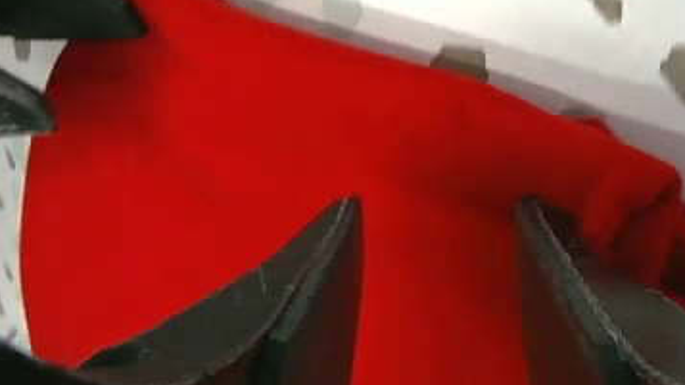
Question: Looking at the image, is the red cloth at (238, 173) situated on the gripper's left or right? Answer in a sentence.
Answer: To center on the red cloth at (238, 173), the arm must translate left.

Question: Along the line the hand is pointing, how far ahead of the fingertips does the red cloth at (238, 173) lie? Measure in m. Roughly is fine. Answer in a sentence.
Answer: Along the gripper's pointing direction, the red cloth at (238, 173) lies ahead of the fingertips by 0.04 m.

